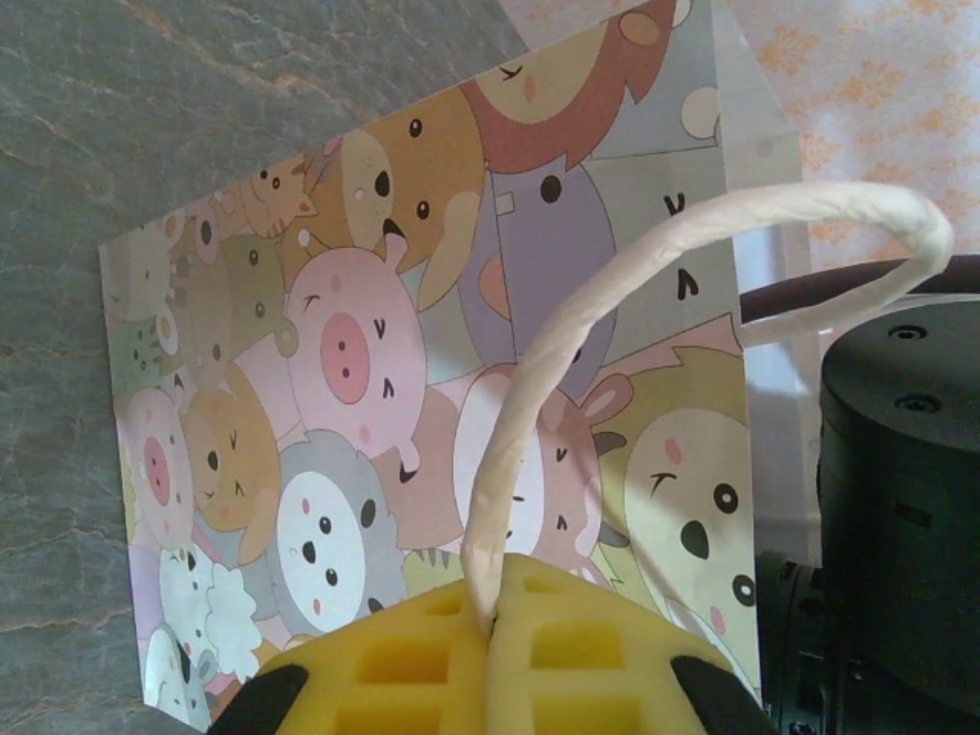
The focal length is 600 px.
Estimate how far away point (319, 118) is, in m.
0.385
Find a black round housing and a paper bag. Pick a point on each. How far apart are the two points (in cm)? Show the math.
Black round housing: pixel (899, 397), depth ≈ 10.4 cm
Paper bag: pixel (322, 328), depth ≈ 17.4 cm
Difference in the image plane ≈ 12.0 cm
Depth difference = 17.4 - 10.4 = 7.0 cm
Total distance = √(difference in the image plane² + depth difference²) = √(12.0² + 7.0²) = 13.9 cm
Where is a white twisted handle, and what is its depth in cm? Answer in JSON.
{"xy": [559, 336], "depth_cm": 7.3}
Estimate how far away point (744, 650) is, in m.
0.107
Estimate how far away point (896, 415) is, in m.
0.100
